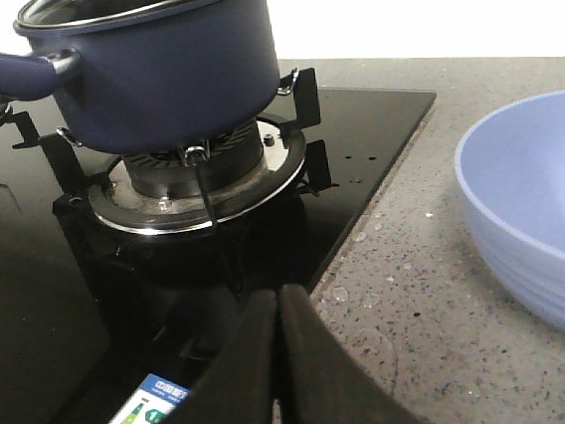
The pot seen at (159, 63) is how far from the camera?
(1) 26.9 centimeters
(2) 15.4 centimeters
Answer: (1) 26.9 centimeters
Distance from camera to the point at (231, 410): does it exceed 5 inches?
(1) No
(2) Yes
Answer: (1) No
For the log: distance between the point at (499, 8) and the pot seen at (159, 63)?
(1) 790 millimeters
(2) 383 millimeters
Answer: (2) 383 millimeters
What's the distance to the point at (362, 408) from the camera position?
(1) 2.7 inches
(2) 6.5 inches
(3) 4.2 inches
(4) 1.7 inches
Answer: (1) 2.7 inches
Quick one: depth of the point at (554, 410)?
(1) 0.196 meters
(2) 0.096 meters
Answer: (1) 0.196 meters
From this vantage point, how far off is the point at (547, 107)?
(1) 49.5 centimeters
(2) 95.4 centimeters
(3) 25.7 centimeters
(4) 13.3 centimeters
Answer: (3) 25.7 centimeters
